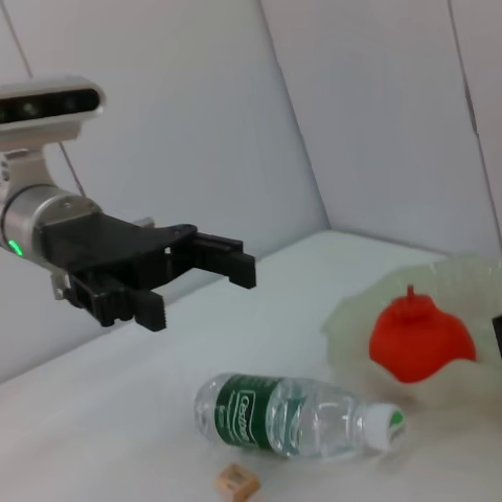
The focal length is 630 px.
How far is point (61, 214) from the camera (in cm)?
42.5
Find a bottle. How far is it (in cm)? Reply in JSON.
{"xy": [291, 417], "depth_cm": 47.5}
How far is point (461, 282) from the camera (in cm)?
63.3
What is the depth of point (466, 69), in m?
0.630
